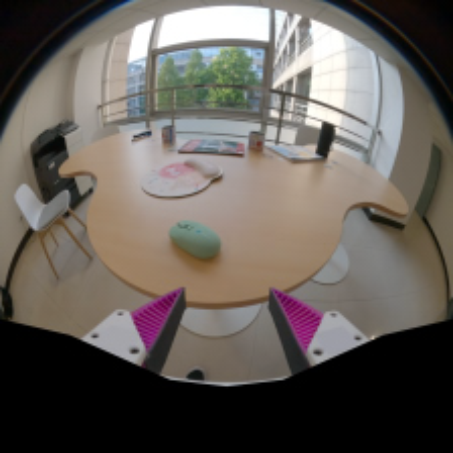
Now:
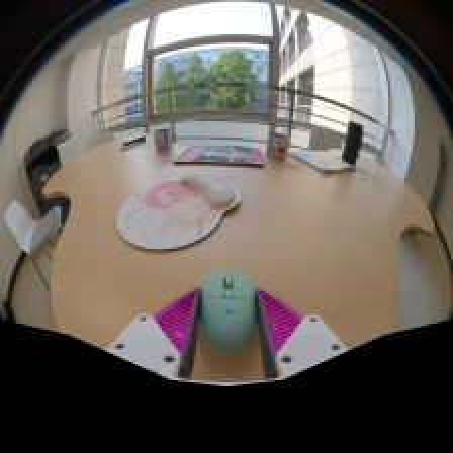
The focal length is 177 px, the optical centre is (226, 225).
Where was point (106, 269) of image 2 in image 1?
[136, 208]
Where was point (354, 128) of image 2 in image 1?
[326, 126]
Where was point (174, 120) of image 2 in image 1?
[174, 116]
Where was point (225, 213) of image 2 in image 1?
[212, 180]
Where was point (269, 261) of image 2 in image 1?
[236, 203]
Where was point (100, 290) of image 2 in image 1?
[132, 218]
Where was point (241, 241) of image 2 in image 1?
[221, 194]
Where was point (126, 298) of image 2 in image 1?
[151, 219]
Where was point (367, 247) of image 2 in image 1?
[311, 205]
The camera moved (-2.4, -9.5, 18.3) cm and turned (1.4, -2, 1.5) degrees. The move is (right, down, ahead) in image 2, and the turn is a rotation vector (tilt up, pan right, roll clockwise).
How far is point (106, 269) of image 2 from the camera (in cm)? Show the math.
In image 1: (136, 208)
Lens distortion: too large to triangulate
Depth ≈ 21.7 cm
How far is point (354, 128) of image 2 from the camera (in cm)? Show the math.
In image 1: (326, 126)
Lens distortion: too large to triangulate
Depth ≈ 54.1 cm
